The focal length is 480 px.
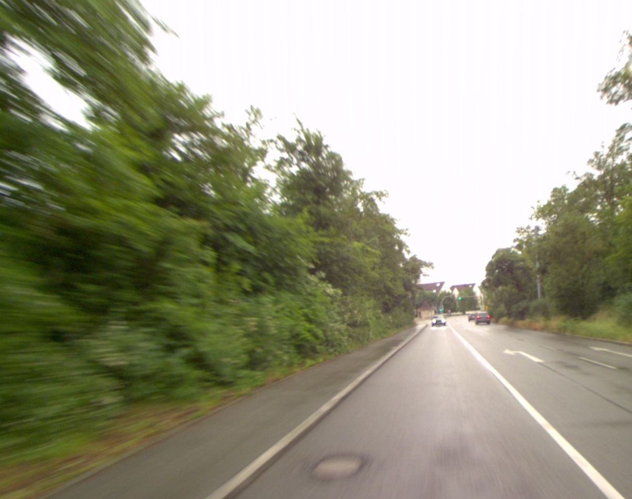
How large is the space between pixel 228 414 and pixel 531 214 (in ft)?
247

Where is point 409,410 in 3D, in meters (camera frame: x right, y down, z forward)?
(1.61, 2.75, 7.83)

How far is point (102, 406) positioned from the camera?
653 cm

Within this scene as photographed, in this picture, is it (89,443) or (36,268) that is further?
(36,268)

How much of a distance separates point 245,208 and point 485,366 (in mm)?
8037

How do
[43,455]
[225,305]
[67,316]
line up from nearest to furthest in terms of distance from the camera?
[43,455], [67,316], [225,305]

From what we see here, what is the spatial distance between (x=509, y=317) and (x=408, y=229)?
18.1 meters

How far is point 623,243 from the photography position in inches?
1453

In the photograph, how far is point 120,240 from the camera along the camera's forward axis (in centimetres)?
857

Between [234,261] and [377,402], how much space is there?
6.87 m

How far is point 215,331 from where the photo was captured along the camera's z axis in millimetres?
10179

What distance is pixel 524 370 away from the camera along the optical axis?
10.3m

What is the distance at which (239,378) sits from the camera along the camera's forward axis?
10.1 m

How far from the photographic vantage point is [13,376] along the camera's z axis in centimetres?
642

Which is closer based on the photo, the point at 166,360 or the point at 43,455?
the point at 43,455

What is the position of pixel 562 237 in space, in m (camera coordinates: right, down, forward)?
(15.08, -0.96, 27.06)

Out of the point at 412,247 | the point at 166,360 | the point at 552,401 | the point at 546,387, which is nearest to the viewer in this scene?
the point at 552,401

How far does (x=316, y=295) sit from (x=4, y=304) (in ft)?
34.0

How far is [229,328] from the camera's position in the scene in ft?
37.4

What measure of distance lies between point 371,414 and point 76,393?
405 cm

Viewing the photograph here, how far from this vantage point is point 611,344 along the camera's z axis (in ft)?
49.7

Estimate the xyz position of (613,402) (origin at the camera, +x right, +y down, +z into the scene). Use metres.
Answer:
(4.60, 2.32, 6.35)
